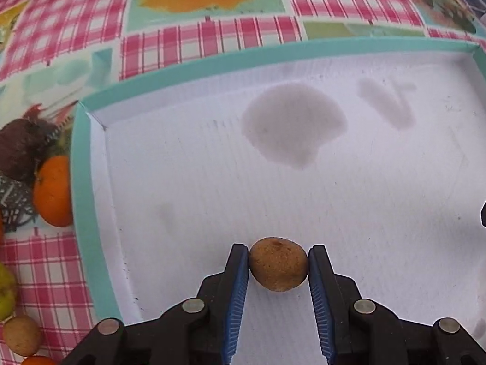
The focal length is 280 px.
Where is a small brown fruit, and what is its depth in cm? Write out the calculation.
Position in the image: (277, 264)
Endpoints: (278, 237), (278, 292)
Size in pixels = 292 - 237 = 55 px
Physical size ≈ 2.4 cm
Distance = focal length · physical size / size in pixels = 280 · 2.4 / 55 = 12.2 cm
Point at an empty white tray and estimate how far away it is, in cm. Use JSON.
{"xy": [362, 176], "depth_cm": 15.4}
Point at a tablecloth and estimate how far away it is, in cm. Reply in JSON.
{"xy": [196, 9], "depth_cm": 16.8}
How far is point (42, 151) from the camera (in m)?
0.122
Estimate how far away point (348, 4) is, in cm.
19.0
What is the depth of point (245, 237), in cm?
13.6
